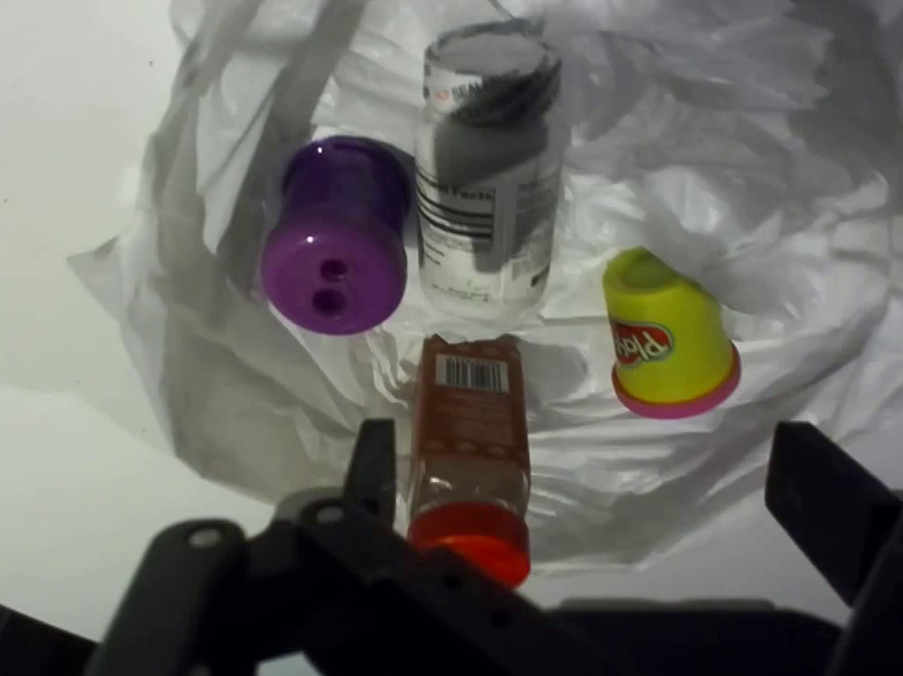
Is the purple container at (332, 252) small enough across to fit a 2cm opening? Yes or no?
no
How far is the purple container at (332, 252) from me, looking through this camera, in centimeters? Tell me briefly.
In camera coordinates, the purple container at (332, 252) has a depth of 21.1cm.
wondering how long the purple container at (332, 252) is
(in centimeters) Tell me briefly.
Lengthwise, the purple container at (332, 252) comes in at around 6.7cm.
